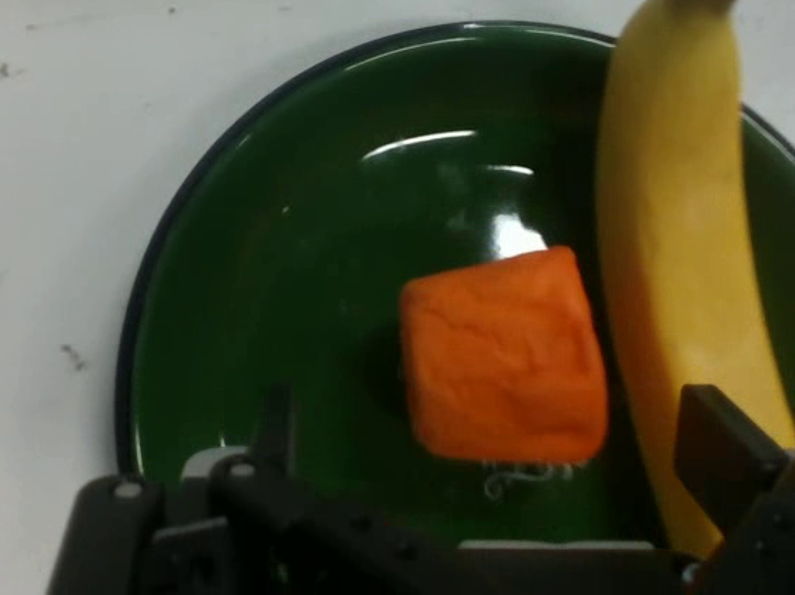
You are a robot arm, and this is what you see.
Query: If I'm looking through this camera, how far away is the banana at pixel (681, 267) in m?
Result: Looks like 0.237 m.
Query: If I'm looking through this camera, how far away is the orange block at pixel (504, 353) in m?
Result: Looks like 0.216 m.
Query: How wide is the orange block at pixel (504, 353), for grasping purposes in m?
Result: Somewhere near 0.049 m.
